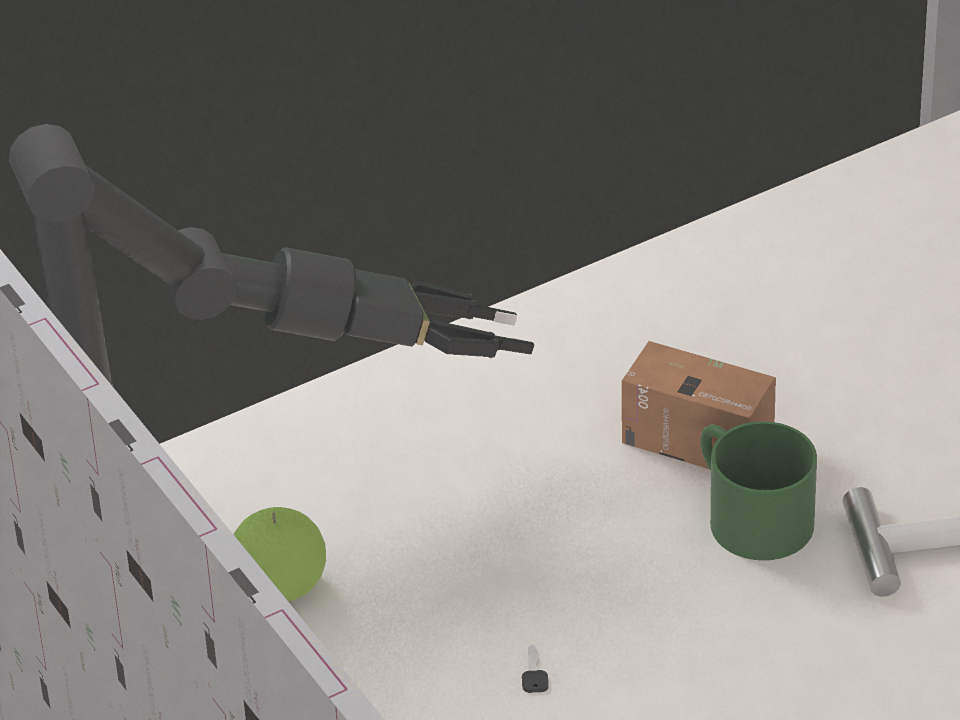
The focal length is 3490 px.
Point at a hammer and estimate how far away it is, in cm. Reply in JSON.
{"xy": [891, 539], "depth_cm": 300.5}
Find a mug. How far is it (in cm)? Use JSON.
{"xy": [761, 488], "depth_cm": 308.5}
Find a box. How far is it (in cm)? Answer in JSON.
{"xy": [688, 401], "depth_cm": 307.0}
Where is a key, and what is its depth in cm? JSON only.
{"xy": [534, 675], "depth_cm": 292.1}
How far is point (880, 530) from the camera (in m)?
3.009
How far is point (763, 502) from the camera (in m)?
2.977
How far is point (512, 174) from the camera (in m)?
4.933
